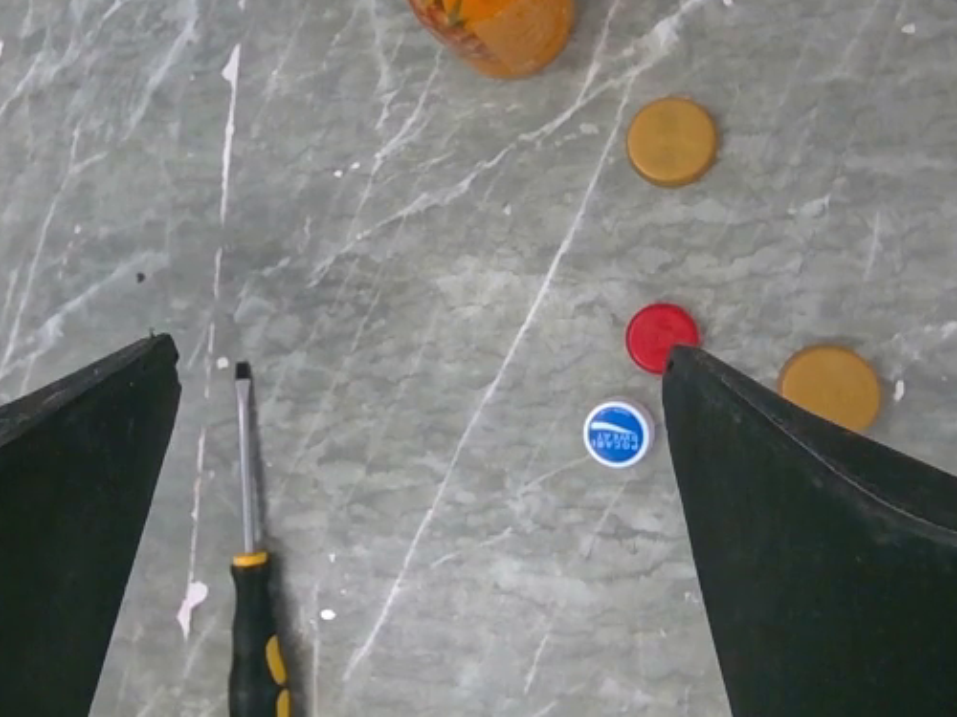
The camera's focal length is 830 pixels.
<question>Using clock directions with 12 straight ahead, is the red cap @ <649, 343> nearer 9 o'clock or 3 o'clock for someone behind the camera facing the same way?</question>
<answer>3 o'clock</answer>
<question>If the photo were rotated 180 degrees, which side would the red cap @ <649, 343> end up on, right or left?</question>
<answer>left</answer>
